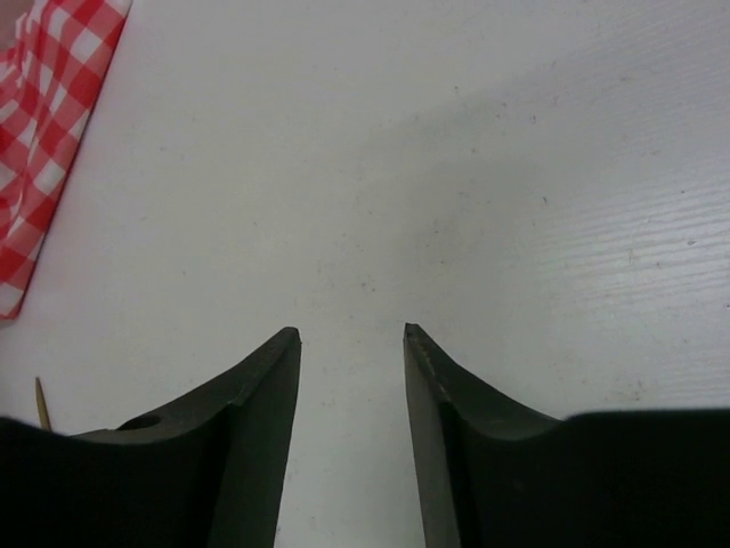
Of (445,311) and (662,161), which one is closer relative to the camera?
(662,161)

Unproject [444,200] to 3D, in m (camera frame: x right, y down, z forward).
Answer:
(0.041, -0.041, 0.241)

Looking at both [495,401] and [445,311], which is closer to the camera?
[495,401]

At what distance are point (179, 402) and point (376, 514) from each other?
0.621ft

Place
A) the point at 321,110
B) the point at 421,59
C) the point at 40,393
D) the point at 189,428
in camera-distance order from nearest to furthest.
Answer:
the point at 189,428 < the point at 421,59 < the point at 321,110 < the point at 40,393

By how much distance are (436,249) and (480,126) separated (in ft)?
0.23

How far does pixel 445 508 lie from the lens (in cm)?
6.7

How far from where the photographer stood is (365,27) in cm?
28.8

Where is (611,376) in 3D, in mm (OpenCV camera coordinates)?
(102, 41, 187)

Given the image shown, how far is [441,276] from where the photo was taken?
236mm

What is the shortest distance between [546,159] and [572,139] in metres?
0.01

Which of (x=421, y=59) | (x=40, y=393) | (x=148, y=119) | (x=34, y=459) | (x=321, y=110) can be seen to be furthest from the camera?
(x=40, y=393)

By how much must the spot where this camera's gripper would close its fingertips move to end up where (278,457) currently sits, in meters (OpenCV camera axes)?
(-0.016, 0.025, -0.039)

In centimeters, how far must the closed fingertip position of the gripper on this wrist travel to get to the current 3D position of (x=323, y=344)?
12.1

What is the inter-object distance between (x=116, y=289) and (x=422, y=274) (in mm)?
293

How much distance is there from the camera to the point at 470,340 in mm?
222

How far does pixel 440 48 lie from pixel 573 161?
0.344 feet

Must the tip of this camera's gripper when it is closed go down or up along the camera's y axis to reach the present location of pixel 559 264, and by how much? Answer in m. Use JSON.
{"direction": "up", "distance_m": 0.025}

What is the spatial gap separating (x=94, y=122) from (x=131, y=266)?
0.615 ft

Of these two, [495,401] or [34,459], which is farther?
[495,401]

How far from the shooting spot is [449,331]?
0.750 ft

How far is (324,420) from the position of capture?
25.8cm

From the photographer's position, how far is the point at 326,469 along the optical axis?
0.840ft

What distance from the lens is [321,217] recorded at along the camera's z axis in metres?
0.28

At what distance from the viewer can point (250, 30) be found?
13.64 inches

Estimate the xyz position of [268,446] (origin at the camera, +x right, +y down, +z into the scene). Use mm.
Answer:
(-22, 37, 99)

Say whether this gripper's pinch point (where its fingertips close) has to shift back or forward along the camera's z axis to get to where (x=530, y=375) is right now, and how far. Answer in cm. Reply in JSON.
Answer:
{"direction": "forward", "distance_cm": 5.4}
